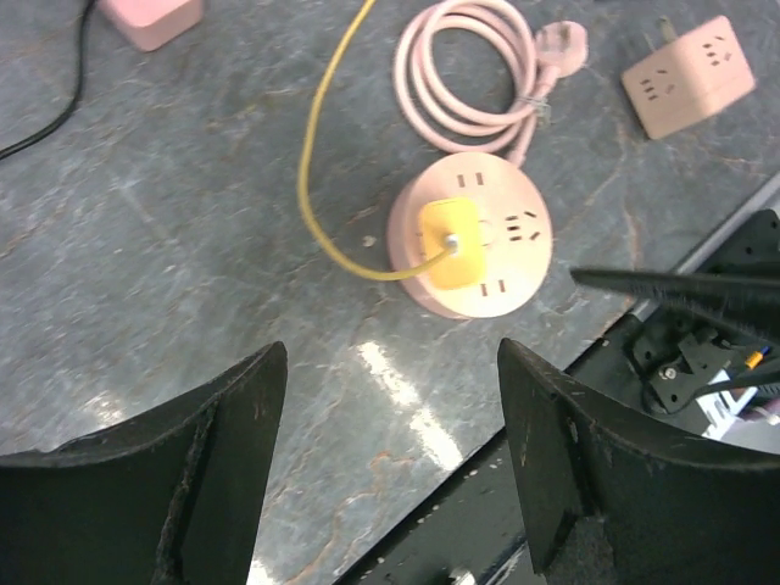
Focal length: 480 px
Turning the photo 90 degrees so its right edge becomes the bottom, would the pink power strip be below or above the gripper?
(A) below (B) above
B
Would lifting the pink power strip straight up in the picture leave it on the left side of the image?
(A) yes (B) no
A
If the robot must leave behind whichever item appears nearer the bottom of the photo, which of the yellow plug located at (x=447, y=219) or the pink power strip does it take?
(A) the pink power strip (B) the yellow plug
A
